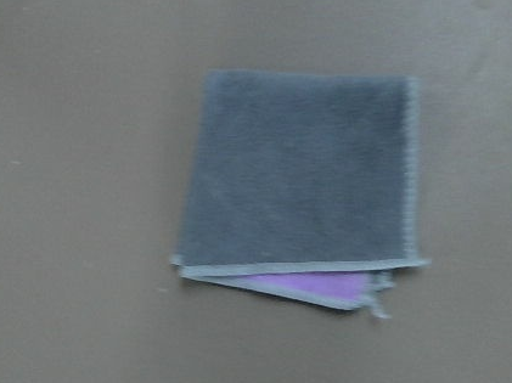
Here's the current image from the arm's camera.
Query: Grasp planning: width of the folded cloth seen at (299,184)?
(1) 9.8 centimetres
(2) 13.9 centimetres
Result: 2
Query: Say the depth of the folded cloth seen at (299,184).
(1) 174.3 centimetres
(2) 34.3 centimetres
(3) 59.0 centimetres
(4) 101.4 centimetres
Result: 2
